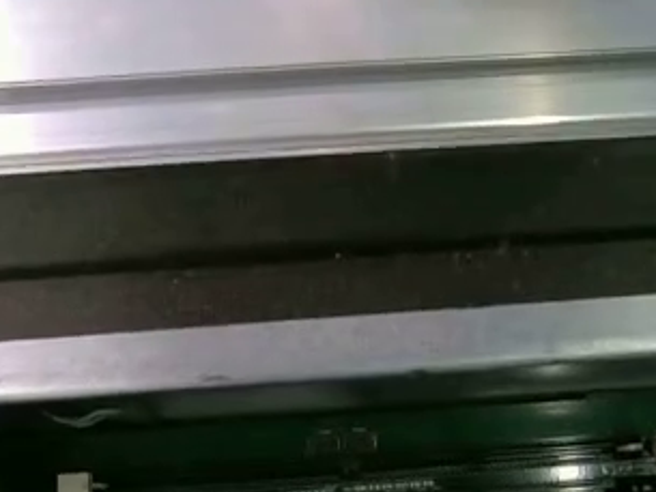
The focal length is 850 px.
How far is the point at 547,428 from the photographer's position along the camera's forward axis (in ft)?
0.705

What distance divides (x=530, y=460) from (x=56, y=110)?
168 millimetres

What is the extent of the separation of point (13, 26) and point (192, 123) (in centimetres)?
6.3

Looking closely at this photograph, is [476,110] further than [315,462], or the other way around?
[476,110]

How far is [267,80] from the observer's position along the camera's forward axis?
0.263m

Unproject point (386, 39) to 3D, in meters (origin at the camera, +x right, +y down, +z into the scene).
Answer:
(0.017, -0.063, 0.270)

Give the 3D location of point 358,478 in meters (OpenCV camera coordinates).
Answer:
(0.007, 0.058, 0.208)

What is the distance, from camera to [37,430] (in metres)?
0.207

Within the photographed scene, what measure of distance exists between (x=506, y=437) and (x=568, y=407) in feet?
0.059

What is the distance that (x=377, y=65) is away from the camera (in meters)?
0.267

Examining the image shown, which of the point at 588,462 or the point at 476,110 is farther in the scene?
the point at 476,110

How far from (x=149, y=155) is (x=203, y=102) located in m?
0.023

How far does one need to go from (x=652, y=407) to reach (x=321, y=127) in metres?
0.122

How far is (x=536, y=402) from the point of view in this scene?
21.7 cm

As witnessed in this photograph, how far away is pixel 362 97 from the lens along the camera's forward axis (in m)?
0.264

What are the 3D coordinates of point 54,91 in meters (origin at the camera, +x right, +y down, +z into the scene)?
(-0.082, -0.046, 0.257)

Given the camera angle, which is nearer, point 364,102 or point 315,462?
point 315,462

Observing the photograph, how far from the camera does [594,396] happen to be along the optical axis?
0.713ft

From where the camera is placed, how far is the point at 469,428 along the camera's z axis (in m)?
0.214

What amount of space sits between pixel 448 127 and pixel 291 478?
0.117 metres

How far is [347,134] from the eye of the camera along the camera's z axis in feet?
0.854
